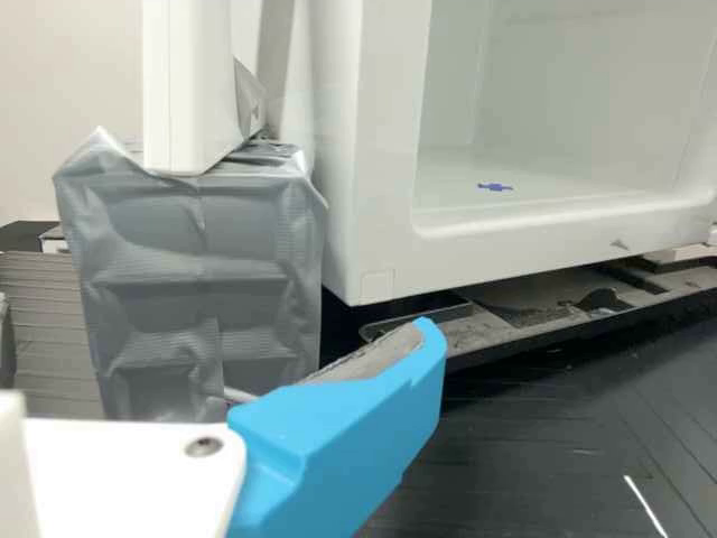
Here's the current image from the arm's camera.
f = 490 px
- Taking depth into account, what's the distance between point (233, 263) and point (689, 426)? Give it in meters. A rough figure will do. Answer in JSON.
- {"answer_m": 0.22}
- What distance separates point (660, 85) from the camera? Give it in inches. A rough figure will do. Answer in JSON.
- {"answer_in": 15}
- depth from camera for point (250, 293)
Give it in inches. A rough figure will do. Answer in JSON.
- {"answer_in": 8}
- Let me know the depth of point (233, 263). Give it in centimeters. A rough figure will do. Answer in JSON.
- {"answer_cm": 19}
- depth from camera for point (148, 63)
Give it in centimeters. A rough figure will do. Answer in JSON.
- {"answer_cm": 16}
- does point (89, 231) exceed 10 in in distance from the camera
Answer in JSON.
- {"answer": false}
